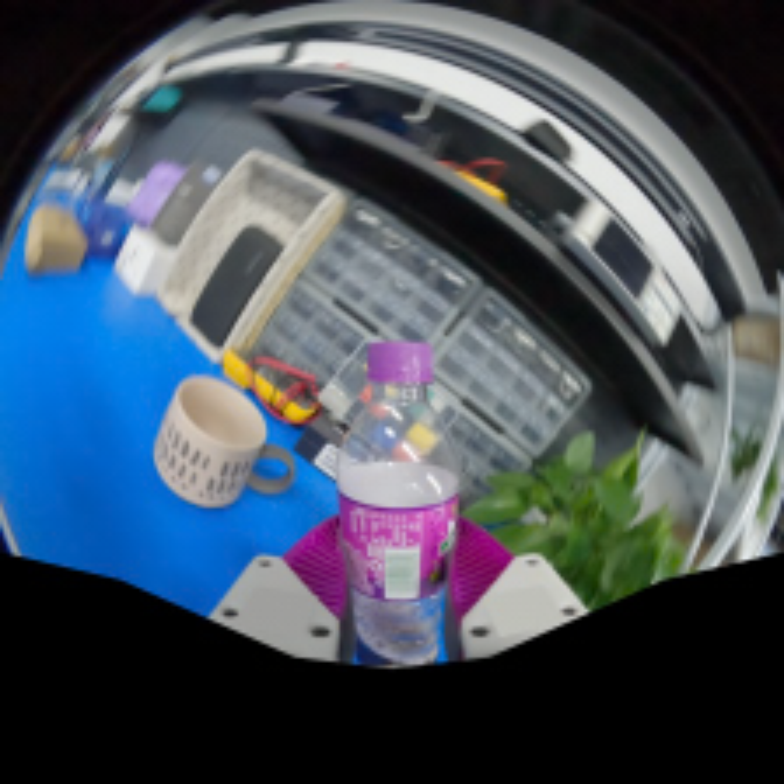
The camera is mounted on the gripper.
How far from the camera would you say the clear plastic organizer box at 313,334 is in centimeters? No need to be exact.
53 centimetres.

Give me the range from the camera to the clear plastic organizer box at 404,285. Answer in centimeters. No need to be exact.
50 centimetres.

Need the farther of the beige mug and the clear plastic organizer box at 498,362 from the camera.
The clear plastic organizer box.

